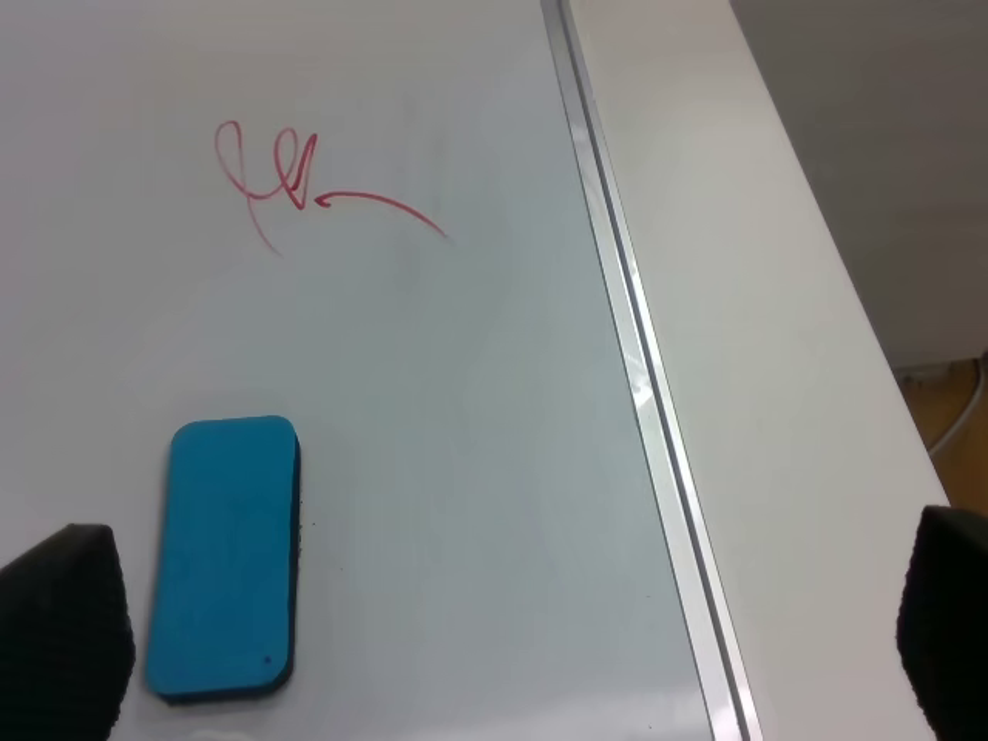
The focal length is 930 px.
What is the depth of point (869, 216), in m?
1.021
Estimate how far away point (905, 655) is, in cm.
12.3
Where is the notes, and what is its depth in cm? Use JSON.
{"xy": [309, 189], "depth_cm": 52.7}
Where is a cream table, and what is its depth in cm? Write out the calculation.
Pixel: (771, 388)
Opposite edges: (671, 392), (874, 337)
Span in the image = sqrt((874 - 671)^2 + (392 - 337)^2) = 210 px
Physical span ≈ 10.9 cm
Distance = focal length * physical span / span in the image = 930 * 10.9 / 210 = 48.3 cm
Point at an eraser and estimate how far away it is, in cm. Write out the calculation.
Pixel: (223, 556)
Opposite edges: (217, 700), (231, 418)
Span in the image = sqrt((231 - 217)^2 + (700 - 418)^2) = 282 px
Physical span ≈ 12.6 cm
Distance = focal length * physical span / span in the image = 930 * 12.6 / 282 = 41.6 cm
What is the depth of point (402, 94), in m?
0.576
